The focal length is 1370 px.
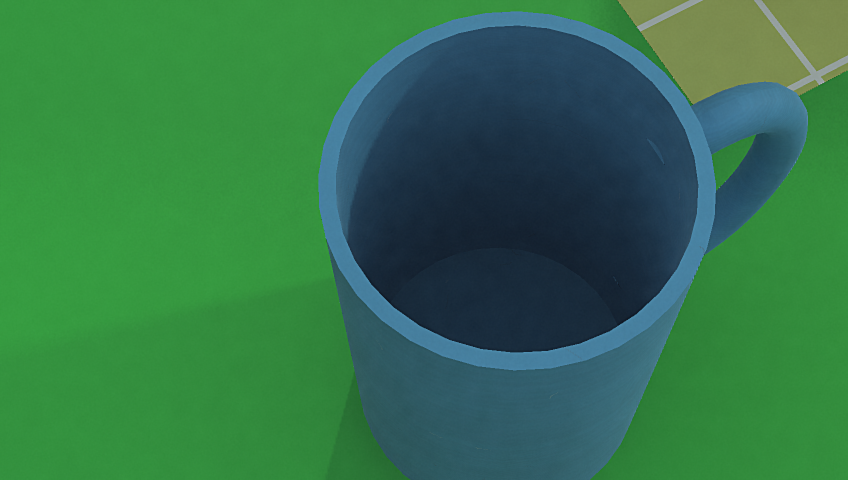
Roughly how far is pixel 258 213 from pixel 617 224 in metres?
0.100

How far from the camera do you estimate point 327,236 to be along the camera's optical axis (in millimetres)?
231

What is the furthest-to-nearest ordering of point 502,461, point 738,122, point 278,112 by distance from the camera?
1. point 278,112
2. point 502,461
3. point 738,122

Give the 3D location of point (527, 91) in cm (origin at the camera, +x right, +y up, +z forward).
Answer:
(2.0, 2.9, 26.8)

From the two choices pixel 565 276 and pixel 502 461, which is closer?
pixel 502 461

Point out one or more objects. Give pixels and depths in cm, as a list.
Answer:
- mug (527, 236): 33.2 cm

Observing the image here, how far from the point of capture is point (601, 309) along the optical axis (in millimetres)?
334

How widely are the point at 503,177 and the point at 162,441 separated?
0.104m

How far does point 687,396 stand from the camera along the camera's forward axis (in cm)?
32.9

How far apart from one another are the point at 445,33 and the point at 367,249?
6.1 centimetres

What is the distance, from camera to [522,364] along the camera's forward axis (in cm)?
22.1

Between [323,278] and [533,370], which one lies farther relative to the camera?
[323,278]

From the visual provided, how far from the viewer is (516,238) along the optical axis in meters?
0.335

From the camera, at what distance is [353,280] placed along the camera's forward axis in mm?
228

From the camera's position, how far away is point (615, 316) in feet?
1.087

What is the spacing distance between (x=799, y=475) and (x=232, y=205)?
0.508 ft

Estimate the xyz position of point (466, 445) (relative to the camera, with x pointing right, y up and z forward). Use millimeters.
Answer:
(8, -40, 269)

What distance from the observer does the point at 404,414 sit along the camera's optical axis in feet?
0.887
